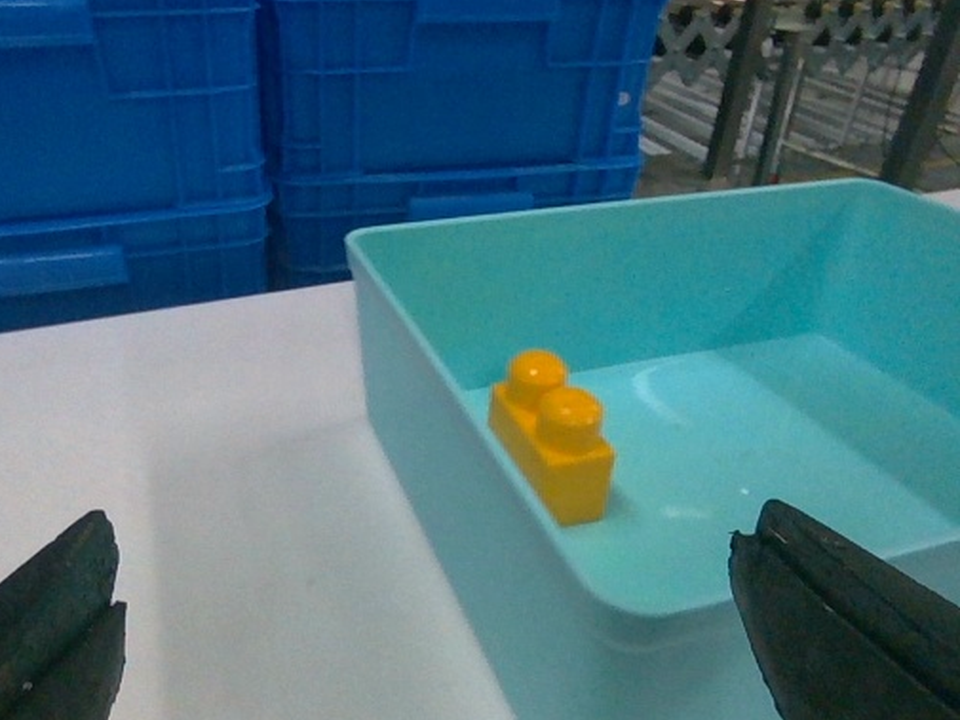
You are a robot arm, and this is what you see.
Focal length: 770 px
Is the turquoise blue box seen at (763, 337) sitting left or right of the fingertips?
right
Would a 0.2 meters advance of the TCP along its approach vector fall short of the turquoise blue box seen at (763, 337)? Reply YES or NO.
YES
